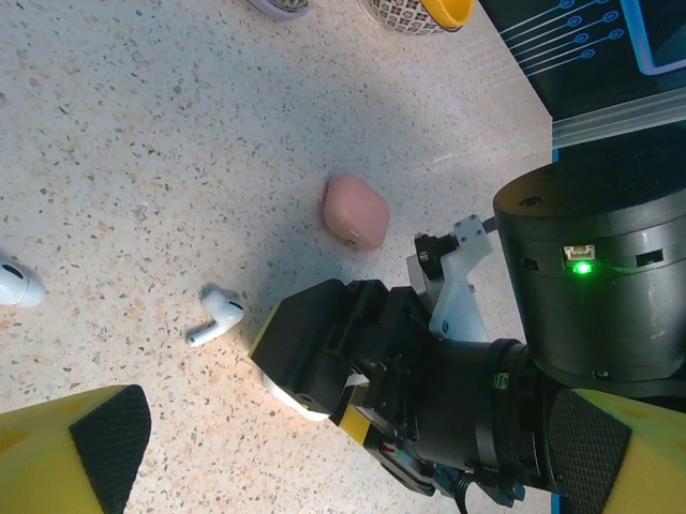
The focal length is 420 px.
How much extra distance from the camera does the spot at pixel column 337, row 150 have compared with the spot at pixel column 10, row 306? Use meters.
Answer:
approximately 0.151 m
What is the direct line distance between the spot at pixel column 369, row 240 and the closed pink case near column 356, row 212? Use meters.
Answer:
approximately 0.025 m
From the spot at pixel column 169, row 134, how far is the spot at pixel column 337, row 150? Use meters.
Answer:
approximately 0.130 m
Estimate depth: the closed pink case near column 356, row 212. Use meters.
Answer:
approximately 0.292 m
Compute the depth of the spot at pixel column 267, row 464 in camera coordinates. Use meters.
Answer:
approximately 0.245 m
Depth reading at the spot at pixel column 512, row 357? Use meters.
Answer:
approximately 0.172 m
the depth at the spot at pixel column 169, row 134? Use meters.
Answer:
approximately 0.217 m
